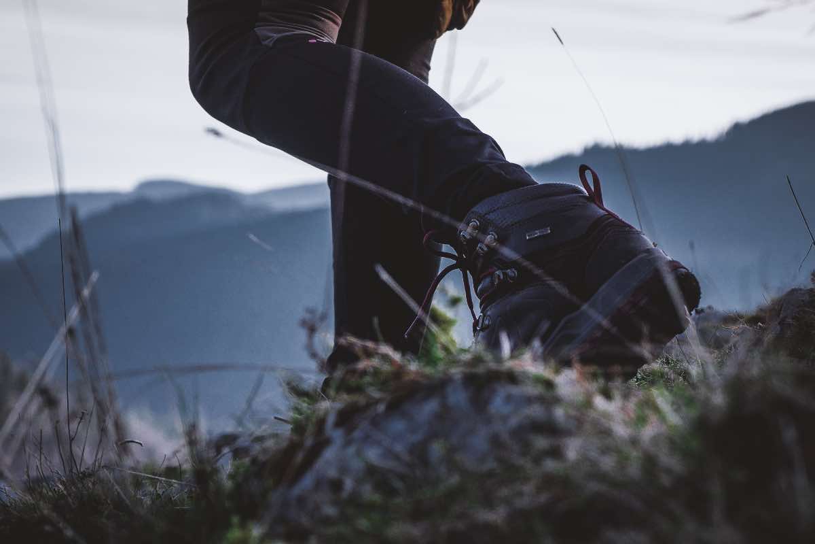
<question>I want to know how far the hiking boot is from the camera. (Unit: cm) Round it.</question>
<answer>Relative to the camera, the hiking boot sits at a depth of 104 cm.</answer>
